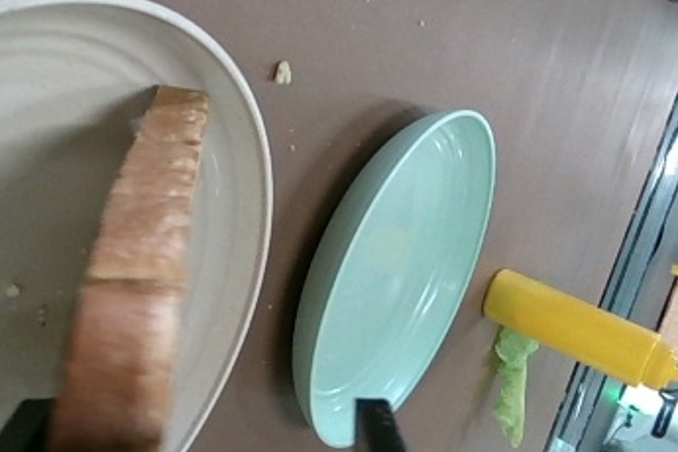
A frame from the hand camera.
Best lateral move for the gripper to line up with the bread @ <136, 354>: left.
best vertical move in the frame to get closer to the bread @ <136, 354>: up
